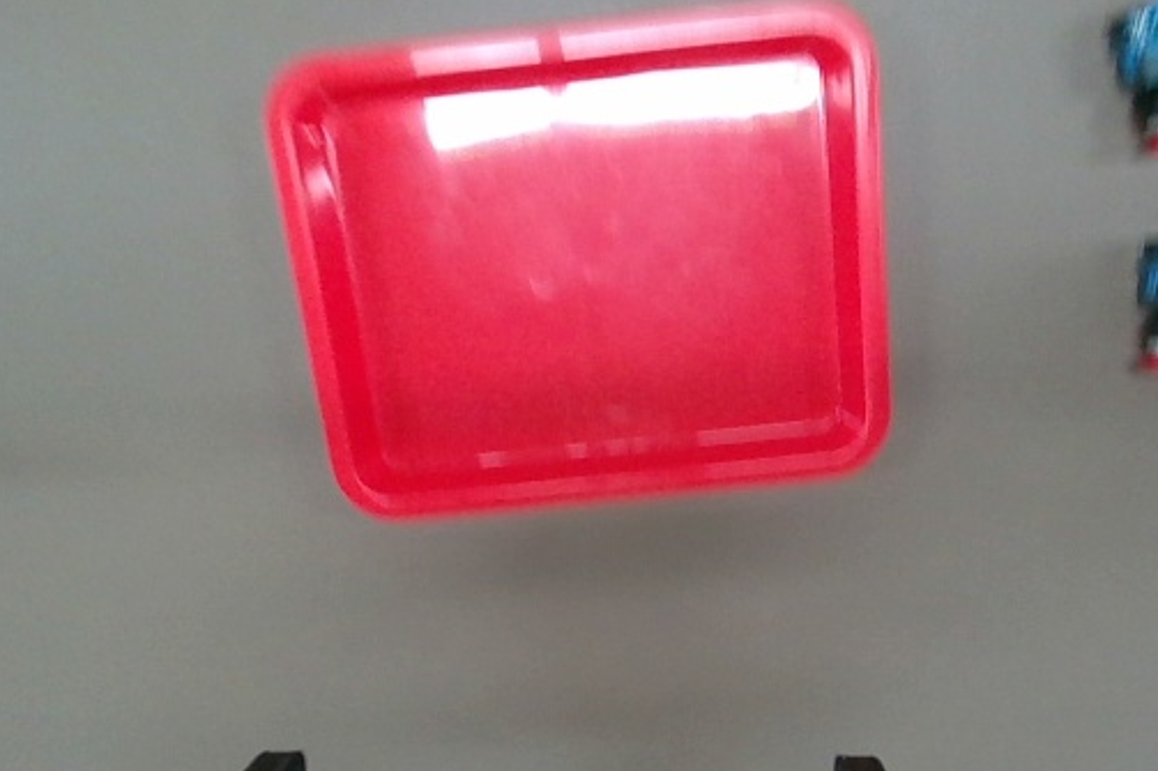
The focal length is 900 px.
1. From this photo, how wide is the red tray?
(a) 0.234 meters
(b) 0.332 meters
(b) 0.332 meters
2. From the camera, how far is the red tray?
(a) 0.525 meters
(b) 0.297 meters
(a) 0.525 meters
